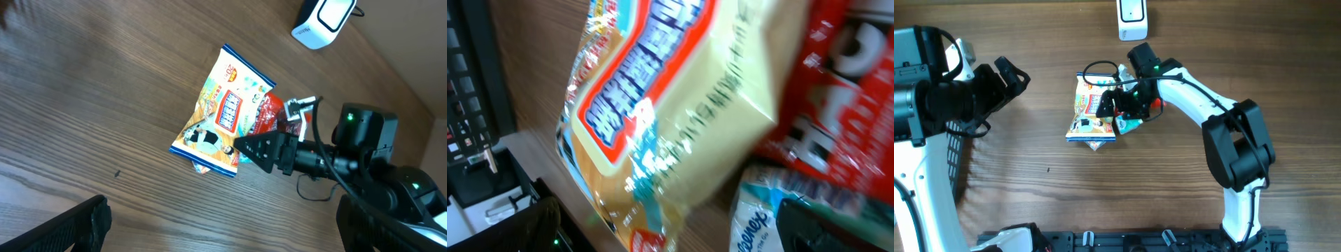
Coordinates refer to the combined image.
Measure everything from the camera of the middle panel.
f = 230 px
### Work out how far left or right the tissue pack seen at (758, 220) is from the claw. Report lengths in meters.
About 0.041 m to the right.

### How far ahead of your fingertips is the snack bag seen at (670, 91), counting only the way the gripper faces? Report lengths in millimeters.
15 mm or so.

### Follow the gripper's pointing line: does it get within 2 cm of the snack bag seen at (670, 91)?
no

